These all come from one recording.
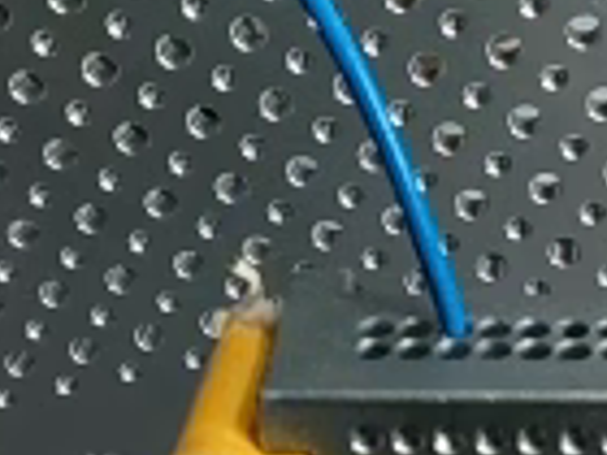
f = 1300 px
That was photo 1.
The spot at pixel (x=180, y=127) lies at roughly 34.1 cm from the camera.
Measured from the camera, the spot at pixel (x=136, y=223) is 35.9 cm away.
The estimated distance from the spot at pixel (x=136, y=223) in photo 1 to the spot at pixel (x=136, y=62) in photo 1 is 4.8 cm.
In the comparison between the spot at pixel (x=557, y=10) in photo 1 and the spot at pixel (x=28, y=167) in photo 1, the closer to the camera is the spot at pixel (x=557, y=10) in photo 1.
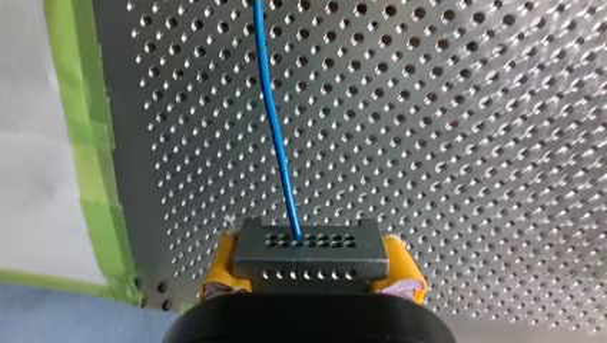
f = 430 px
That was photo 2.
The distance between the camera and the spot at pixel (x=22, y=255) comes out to 50.3 cm.
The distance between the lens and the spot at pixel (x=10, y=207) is 46.2 cm.
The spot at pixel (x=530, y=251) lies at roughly 39.5 cm from the camera.
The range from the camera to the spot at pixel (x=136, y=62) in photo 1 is 33.3 cm.
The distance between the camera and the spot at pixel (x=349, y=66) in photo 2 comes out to 32.8 cm.
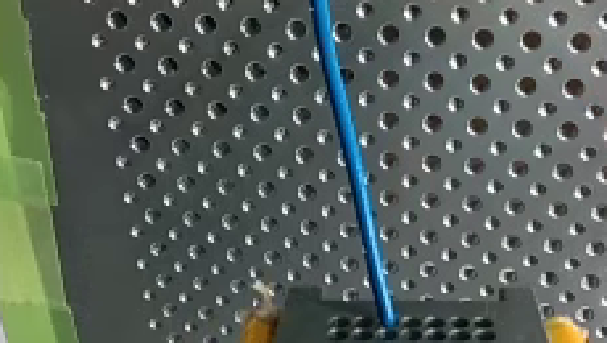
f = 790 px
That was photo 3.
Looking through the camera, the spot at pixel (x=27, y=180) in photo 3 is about 42.1 cm away.
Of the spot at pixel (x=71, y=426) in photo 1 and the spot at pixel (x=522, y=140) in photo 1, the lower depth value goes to the spot at pixel (x=522, y=140) in photo 1.
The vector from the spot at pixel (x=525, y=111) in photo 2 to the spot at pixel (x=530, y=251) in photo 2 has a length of 14.1 cm.
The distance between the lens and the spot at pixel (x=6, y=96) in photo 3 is 40.0 cm.
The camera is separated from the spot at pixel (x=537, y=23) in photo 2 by 29.4 cm.
